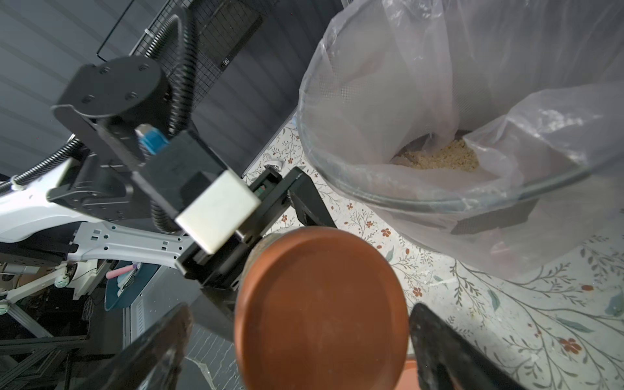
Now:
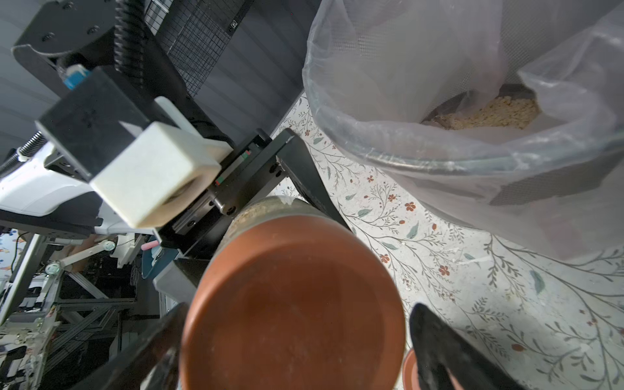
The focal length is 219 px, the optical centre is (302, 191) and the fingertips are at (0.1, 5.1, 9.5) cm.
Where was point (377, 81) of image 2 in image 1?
[357, 125]
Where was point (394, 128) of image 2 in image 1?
[375, 172]
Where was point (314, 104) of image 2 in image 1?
[307, 145]
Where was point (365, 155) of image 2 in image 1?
[353, 193]
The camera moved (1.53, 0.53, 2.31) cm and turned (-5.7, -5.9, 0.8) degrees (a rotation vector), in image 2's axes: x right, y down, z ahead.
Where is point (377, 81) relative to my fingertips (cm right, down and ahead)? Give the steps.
Match in image 1: (357, 125)
Lens distortion: small, but non-square pixels can throw off triangulation
Estimated depth ≈ 26.9 cm
Right of the camera ≈ 9.2 cm
Down from the camera ≈ -12.6 cm
Offset = (right, down, depth) − fingertips = (9.2, -12.6, 26.9) − (0.1, 5.1, 9.5) = (9.1, -17.7, 17.4) cm
Between the fingers? no
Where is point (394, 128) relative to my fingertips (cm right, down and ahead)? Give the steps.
Match in image 1: (375, 172)
Lens distortion: small, but non-square pixels can throw off triangulation
Estimated depth ≈ 13.1 cm
Right of the camera ≈ 5.5 cm
Down from the camera ≈ -3.5 cm
Offset = (right, down, depth) − fingertips = (5.5, -3.5, 13.1) − (0.1, 5.1, 9.5) = (5.4, -8.6, 3.6) cm
Between the fingers? no
